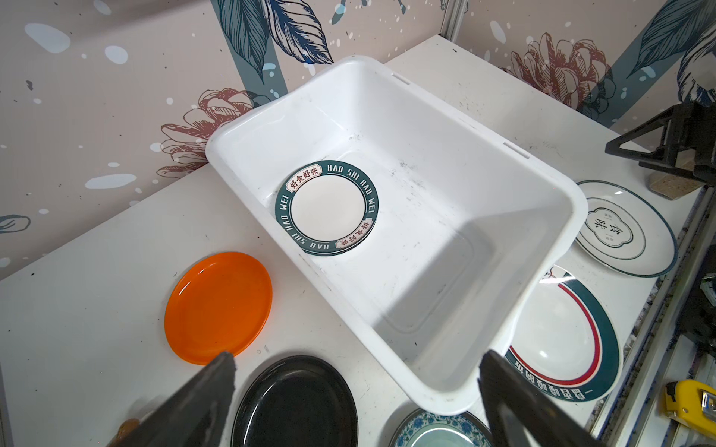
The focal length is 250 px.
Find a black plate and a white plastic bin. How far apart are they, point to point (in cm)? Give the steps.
Black plate: at (297, 408), depth ≈ 32.2 cm
White plastic bin: at (481, 215), depth ≈ 43.4 cm
Gap across the image ≈ 37.3 cm
Depth gap = 43.4 - 32.2 = 11.2 cm
Total distance = √(gap across the image² + depth gap²) = √(37.3² + 11.2²) = 38.9 cm
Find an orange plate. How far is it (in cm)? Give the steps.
Pixel: (220, 300)
Opposite edges: (183, 275), (252, 340)
Span in pixels = √((252 - 183)² + (340 - 275)²) = 95 px
True span ≈ 14.4 cm
Depth = focal length · true span / span in pixels = 250 · 14.4 / 95 = 37.9 cm
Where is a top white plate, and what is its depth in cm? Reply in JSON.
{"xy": [625, 235], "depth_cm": 44.9}
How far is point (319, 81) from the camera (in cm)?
42.3
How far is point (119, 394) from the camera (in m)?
0.332
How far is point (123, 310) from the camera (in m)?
0.382
